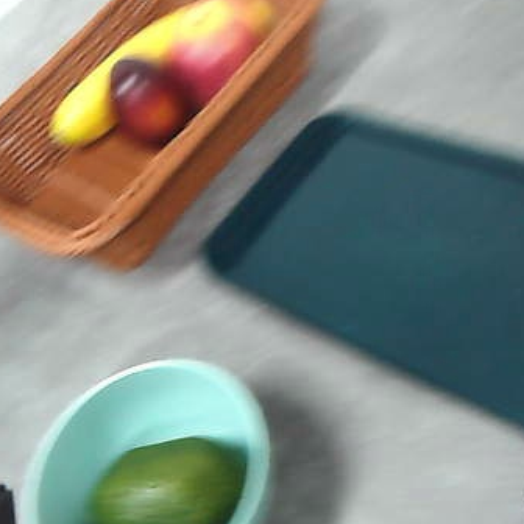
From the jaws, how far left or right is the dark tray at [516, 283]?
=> 13.3 centimeters right.
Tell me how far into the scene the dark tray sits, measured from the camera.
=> About 38.3 centimeters.
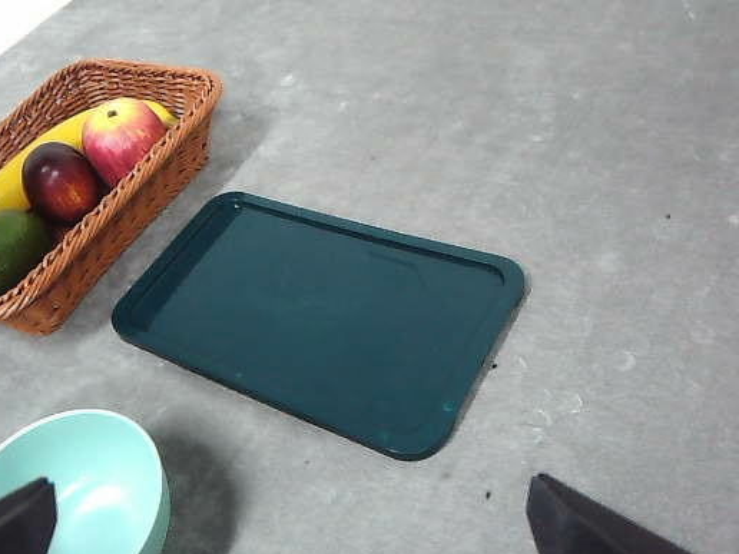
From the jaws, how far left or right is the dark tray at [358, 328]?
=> 4.5 centimeters right.
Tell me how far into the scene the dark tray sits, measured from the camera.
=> About 43.4 centimeters.
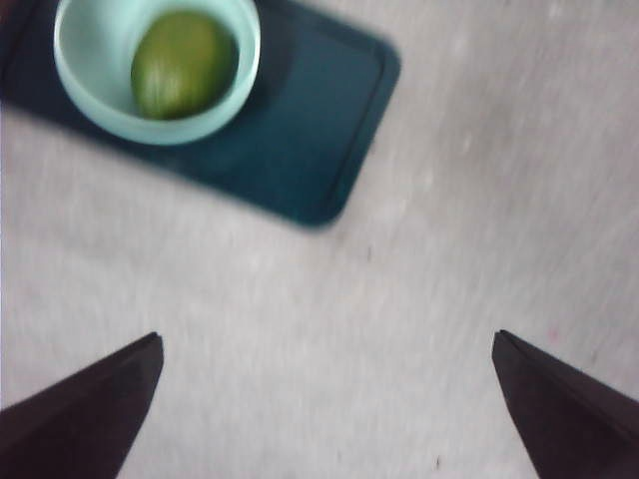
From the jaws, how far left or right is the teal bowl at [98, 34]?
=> 14.8 centimeters left.
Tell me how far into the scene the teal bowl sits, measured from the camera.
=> About 29.1 centimeters.
